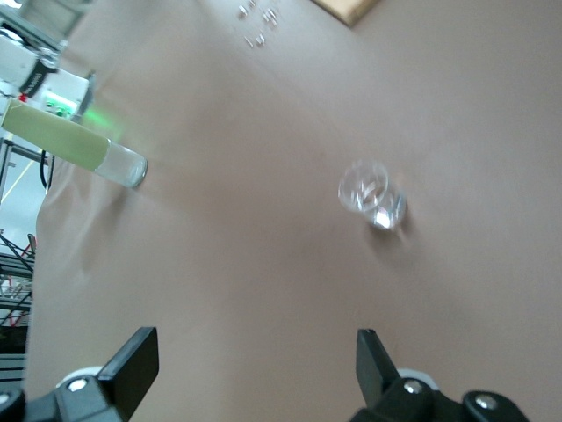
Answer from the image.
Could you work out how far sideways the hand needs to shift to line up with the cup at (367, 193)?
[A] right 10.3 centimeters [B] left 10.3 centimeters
A
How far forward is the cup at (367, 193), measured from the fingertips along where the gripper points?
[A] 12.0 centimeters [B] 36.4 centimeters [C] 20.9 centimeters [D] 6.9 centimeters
C
